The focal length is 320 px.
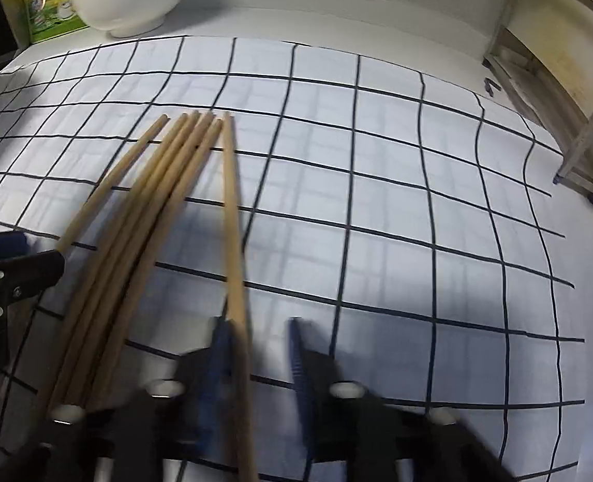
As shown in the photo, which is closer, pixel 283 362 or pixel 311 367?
pixel 311 367

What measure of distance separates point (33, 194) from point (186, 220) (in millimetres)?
112

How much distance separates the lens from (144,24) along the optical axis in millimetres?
259

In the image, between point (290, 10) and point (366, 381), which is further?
point (290, 10)

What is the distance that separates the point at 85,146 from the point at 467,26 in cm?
44.3

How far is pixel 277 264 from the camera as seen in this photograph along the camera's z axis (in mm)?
143

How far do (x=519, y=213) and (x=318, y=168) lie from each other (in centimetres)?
14.4

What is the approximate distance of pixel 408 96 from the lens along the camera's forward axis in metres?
0.200

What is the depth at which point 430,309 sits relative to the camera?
0.455 feet

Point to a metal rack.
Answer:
[584, 75]

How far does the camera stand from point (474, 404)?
11.6cm

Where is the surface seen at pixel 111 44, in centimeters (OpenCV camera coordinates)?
(-16.4, -18.9, 21.8)

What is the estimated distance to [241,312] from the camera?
0.128m

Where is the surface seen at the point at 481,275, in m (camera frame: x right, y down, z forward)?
(0.101, 0.017, 0.151)

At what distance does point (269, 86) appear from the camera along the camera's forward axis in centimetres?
20.9

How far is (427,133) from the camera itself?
7.95 inches

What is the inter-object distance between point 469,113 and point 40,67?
406 mm
